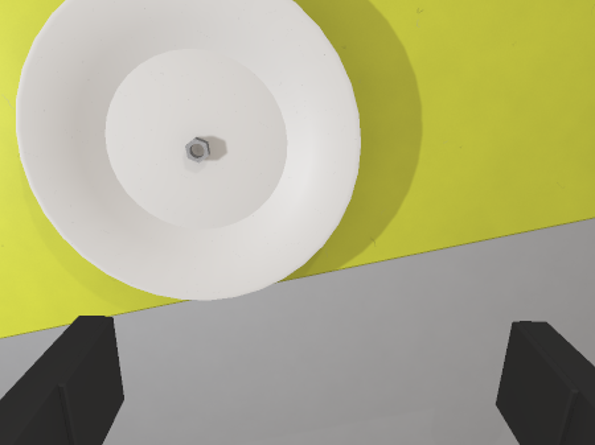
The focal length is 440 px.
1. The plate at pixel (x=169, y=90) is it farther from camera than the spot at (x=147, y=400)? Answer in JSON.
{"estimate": false}
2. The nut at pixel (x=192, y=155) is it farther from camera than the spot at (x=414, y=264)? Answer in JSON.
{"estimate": false}
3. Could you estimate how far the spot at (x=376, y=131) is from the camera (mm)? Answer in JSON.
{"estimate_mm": 274}
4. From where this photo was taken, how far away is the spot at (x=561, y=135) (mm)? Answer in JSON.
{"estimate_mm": 279}
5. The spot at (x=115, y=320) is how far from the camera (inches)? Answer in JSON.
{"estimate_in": 39.7}
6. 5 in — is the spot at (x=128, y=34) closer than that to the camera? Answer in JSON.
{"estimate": false}
